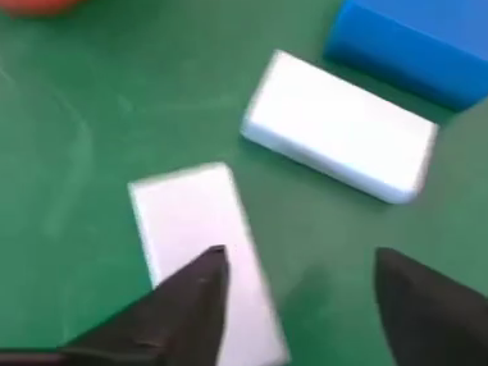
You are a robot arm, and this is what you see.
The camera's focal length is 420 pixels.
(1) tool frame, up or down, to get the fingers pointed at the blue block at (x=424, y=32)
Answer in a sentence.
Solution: In the gripper frame, pointing straight at the blue block at (x=424, y=32) requires the gripper to move up.
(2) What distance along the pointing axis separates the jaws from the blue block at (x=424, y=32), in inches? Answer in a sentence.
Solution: The blue block at (x=424, y=32) lies ahead of the gripper tips, along the gripper axis, by 1.8 in.
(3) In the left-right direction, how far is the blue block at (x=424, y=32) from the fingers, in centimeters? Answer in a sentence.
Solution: The sideways correction needed to align the end effector with the blue block at (x=424, y=32) is 4.1 cm to the right.
